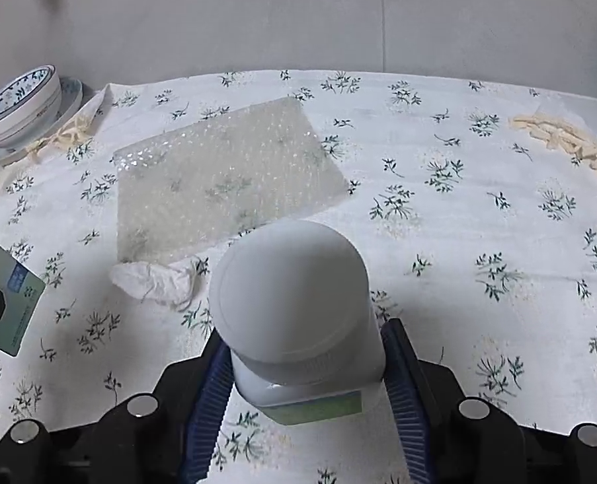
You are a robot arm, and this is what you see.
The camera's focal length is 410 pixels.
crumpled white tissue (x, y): 155,282
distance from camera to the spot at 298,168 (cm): 39.0
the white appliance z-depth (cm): Can't see any white appliance.
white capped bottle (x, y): 297,302
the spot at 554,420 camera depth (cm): 21.7
